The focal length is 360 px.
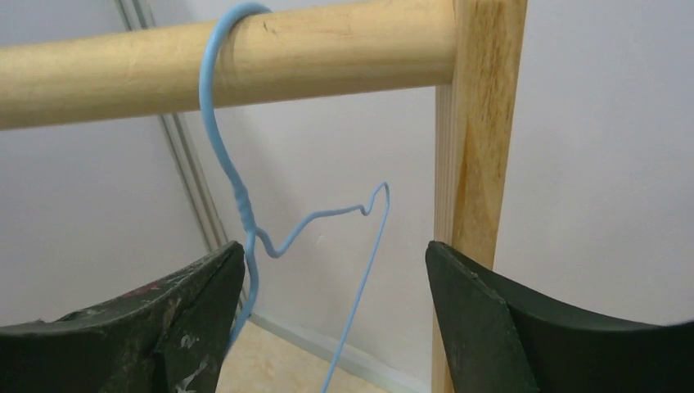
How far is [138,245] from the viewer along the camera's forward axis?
0.591 meters

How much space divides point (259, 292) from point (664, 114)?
2.259 ft

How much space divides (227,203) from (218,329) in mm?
571

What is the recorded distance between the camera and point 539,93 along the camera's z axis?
0.320 meters

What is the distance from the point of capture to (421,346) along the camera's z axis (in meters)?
0.547

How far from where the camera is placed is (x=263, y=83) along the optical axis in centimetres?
11.2

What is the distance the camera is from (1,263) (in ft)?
1.461

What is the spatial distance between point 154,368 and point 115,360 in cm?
1.5

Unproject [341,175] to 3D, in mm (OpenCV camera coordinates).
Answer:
(-8, -32, 486)

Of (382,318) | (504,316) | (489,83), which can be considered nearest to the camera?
(504,316)

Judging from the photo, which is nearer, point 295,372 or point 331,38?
point 331,38

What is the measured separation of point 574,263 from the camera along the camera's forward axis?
14.28 inches

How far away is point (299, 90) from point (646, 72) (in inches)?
11.92

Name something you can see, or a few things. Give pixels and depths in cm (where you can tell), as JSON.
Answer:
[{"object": "wooden rail", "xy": [327, 49], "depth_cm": 10.7}, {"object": "blue wire hanger", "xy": [242, 199]}]

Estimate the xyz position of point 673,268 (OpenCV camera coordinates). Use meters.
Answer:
(0.294, 0.063, 0.315)

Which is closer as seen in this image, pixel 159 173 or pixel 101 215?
pixel 101 215

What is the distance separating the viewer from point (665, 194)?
0.298m

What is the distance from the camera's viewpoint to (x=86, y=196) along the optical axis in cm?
51.1
